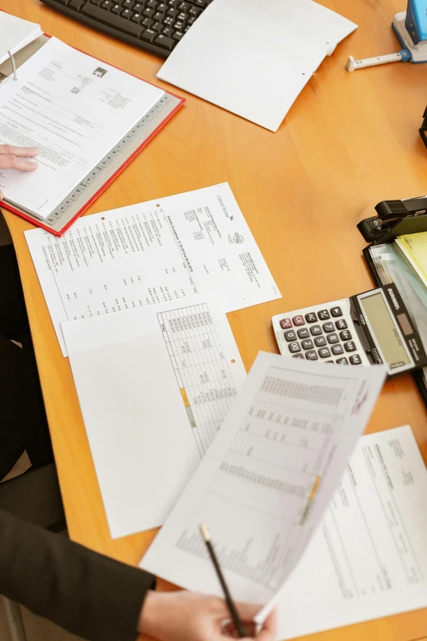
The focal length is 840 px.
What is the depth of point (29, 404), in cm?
115.1
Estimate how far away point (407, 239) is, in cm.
105.2
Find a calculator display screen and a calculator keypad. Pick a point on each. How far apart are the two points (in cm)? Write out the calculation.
Calculator display screen: pixel (384, 330), depth ≈ 99.2 cm
Calculator keypad: pixel (320, 335), depth ≈ 99.6 cm
Gap in the image plane ≈ 7.6 cm
Depth gap = 99.6 - 99.2 = 0.4 cm
Distance = √(gap in the image plane² + depth gap²) = √(7.6² + 0.4²) = 7.6 cm
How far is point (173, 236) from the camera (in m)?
1.073
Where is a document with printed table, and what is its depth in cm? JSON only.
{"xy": [266, 477], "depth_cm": 87.6}
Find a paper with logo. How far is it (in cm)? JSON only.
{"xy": [153, 256], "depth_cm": 105.5}
